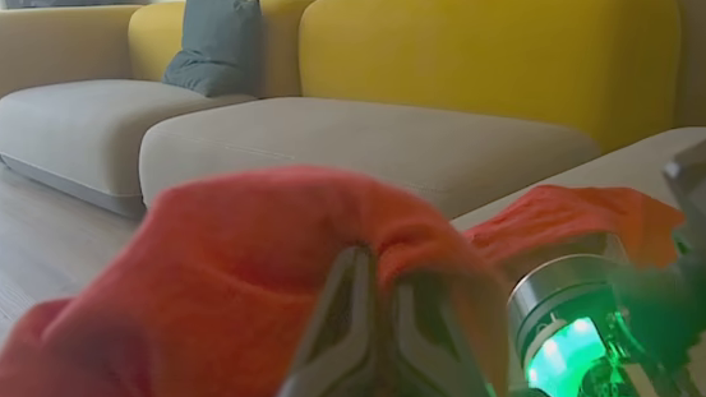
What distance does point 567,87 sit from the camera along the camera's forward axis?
50.77 inches

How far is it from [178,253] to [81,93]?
7.371ft

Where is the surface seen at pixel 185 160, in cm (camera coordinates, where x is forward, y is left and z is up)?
(148.5, 38.6, 8.9)

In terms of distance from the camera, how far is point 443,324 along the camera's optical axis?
0.084 m

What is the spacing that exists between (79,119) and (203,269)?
6.336 ft

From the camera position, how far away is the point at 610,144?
126.5 centimetres

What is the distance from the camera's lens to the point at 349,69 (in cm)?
176.1

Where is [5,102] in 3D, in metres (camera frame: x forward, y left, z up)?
(2.355, 1.260, 0.350)

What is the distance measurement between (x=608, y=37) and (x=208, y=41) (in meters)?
1.274

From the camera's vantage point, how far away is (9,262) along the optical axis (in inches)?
65.55

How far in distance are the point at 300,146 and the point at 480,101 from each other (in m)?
0.468

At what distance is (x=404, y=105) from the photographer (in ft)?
5.356

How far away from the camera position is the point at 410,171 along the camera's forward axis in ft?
3.478

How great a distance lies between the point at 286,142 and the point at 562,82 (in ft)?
1.950

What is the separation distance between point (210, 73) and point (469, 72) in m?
0.866

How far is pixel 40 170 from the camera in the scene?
2158 mm

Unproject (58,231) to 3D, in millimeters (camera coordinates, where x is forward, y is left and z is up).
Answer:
(1865, 846, -95)

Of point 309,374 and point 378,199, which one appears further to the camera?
point 378,199

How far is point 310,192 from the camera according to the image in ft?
0.343
